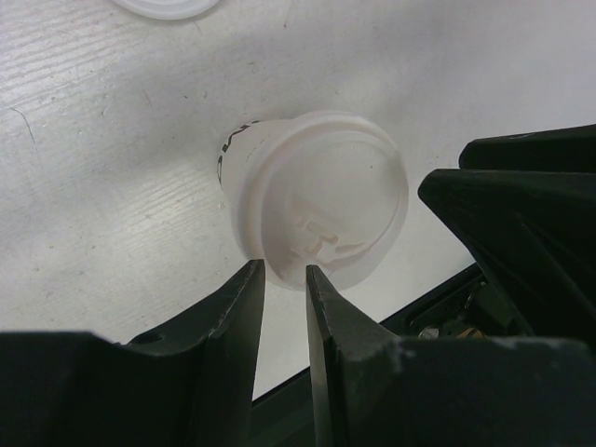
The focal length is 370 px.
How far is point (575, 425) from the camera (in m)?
0.03
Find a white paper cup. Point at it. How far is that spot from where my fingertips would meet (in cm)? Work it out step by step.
Where the fingertips would meet: at (283, 270), depth ~ 14.9 cm
White paper cup: at (313, 182), depth ~ 15.5 cm
Forward = object depth - fingertip depth = 15.5 - 14.9 = 0.6 cm
Right of the fingertips ~ 1.2 cm
Down from the fingertips ~ -3.6 cm
Distance = sqrt(forward**2 + right**2 + down**2) = sqrt(0.6**2 + 1.2**2 + (-3.6)**2) = 3.8 cm
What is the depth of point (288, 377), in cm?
35.9
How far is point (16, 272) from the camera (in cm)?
23.1
